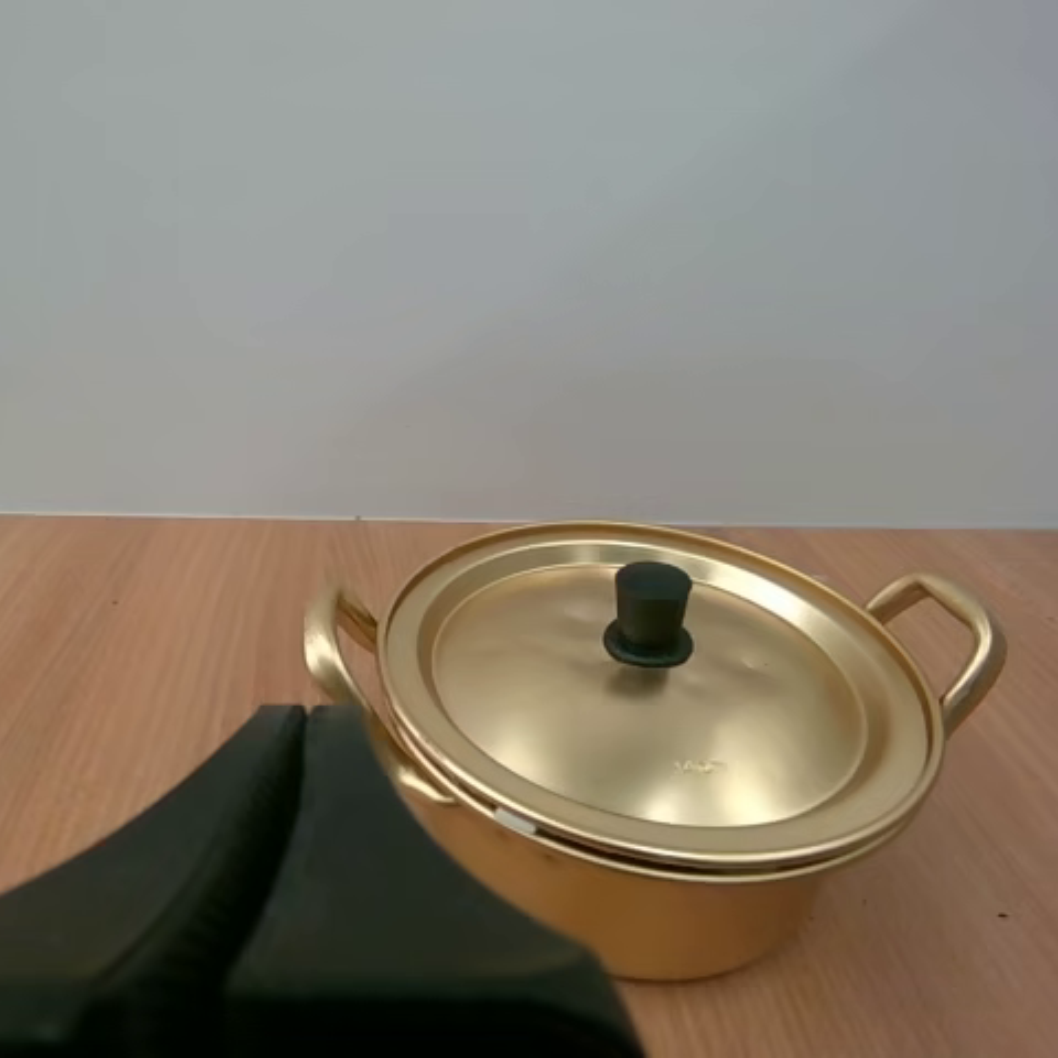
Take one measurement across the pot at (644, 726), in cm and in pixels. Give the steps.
Physical size ≈ 15.8 cm
Edge pixels: (329, 697), (921, 800)
Size in the image = √((921 - 329)² + (800 - 697)²) = 601 px
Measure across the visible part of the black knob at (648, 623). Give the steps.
Physical size ≈ 3.2 cm
Edge pixels: (648, 563), (648, 666)
Size in the image = 666 - 563 = 103 px
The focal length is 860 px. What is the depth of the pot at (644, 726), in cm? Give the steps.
Depth = focal length · physical size / size in the image = 860 · 15.8 / 601 = 22.6 cm
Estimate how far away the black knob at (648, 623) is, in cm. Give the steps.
Depth = focal length · physical size / size in the image = 860 · 3.2 / 103 = 26.7 cm
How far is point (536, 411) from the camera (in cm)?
48.0
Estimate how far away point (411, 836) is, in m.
0.080
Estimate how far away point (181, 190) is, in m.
0.420
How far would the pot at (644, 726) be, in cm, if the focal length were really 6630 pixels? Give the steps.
Depth = focal length · physical size / size in the image = 6630 · 15.8 / 601 = 174.3 cm
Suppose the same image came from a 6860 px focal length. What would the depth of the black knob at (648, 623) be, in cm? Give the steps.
Depth = focal length · physical size / size in the image = 6860 · 3.2 / 103 = 213.1 cm
